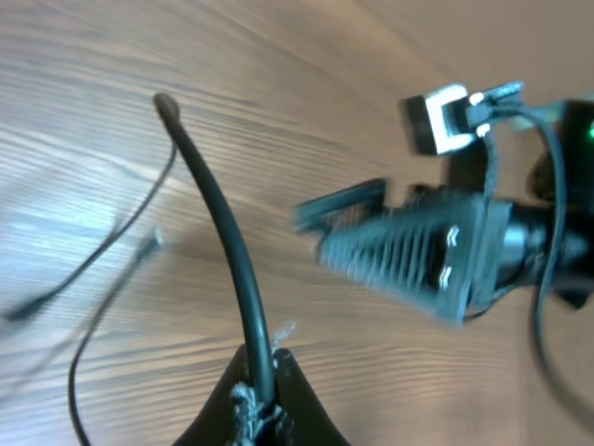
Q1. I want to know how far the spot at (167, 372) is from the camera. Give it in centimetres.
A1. 39.2 centimetres

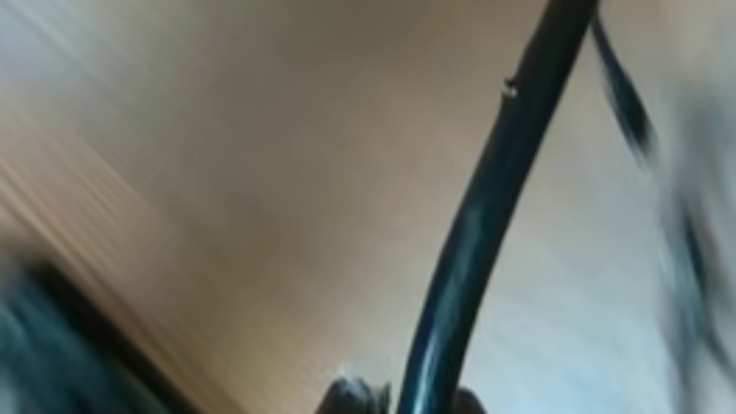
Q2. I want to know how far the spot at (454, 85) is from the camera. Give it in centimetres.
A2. 41.0 centimetres

